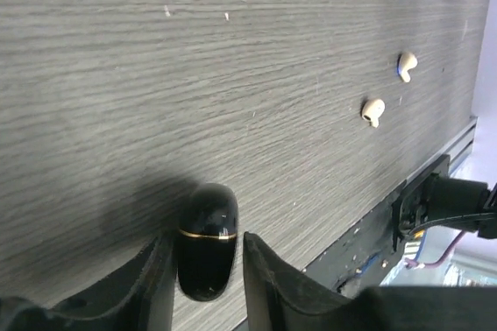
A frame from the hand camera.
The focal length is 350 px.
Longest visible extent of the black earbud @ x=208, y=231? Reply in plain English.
In real life, the black earbud @ x=208, y=231 is about 4.5 cm long.
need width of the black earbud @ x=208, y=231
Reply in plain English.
The real-world width of the black earbud @ x=208, y=231 is close to 2.3 cm.
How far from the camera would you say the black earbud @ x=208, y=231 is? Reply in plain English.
The distance from the camera to the black earbud @ x=208, y=231 is 12.3 cm.
